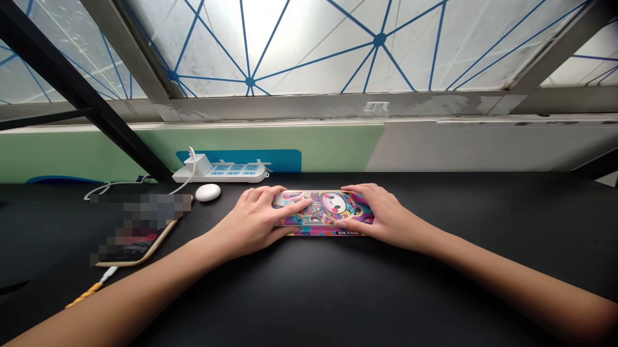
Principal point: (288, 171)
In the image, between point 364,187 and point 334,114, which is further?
point 334,114

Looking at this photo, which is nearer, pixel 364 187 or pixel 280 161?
pixel 364 187

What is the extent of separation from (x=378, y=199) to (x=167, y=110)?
0.543 meters

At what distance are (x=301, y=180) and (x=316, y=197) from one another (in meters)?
0.200

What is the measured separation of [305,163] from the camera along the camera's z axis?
43.0cm

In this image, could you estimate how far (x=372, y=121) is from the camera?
0.344 m

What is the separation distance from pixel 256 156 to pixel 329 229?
0.968 ft

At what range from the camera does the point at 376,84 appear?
1.130 ft

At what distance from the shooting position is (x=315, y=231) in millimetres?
263

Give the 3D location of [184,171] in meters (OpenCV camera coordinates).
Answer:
(-0.270, -0.001, 0.396)

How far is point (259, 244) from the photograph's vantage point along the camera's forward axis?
212mm

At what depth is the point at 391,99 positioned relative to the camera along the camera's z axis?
365 mm

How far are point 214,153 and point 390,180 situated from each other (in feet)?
1.670

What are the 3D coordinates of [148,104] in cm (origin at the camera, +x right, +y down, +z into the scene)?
(-39.8, -25.6, 43.1)

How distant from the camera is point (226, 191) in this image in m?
0.376

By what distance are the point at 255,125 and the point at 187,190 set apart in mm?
285

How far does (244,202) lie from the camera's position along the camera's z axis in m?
0.248

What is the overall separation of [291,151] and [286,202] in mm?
200

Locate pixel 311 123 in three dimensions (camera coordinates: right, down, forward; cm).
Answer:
(5.4, -15.3, 35.9)

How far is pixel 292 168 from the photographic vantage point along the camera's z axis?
44.6 cm
